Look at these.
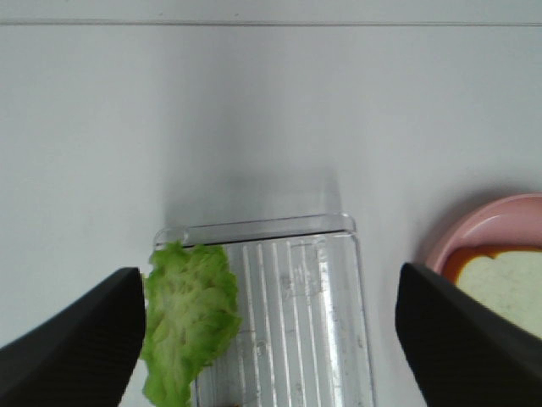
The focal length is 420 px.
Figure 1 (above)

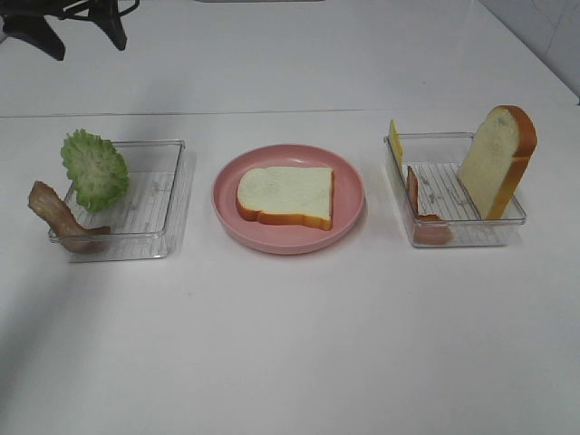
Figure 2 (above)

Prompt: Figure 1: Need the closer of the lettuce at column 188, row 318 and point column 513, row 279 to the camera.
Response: The lettuce at column 188, row 318.

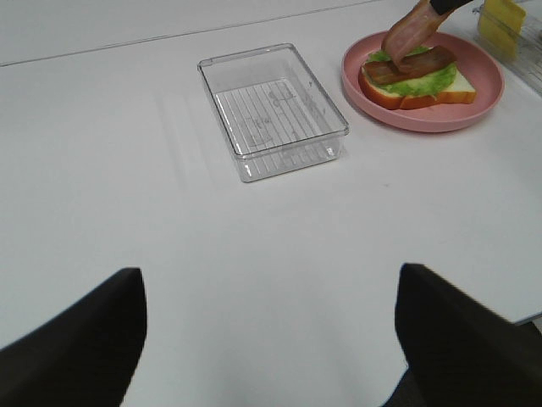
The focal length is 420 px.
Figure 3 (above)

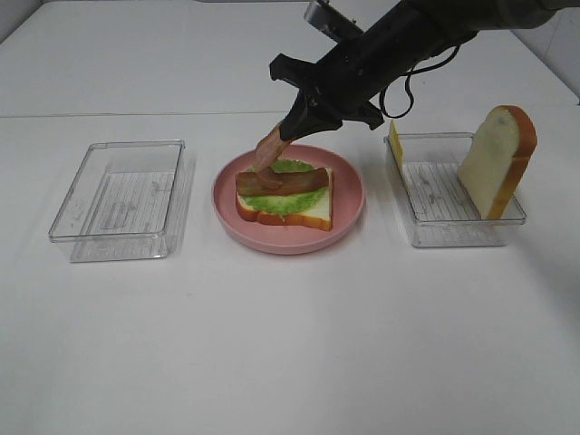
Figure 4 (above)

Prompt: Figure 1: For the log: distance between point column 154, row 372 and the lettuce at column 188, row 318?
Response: 0.063 m.

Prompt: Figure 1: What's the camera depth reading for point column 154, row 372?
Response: 0.223 m.

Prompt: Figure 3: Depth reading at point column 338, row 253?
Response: 0.414 m.

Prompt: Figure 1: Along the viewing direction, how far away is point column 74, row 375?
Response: 0.080 m.

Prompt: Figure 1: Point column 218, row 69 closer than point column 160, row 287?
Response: No.

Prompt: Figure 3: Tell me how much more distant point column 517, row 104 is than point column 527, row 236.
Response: 0.136 m.

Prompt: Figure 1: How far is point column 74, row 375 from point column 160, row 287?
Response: 0.171 m.

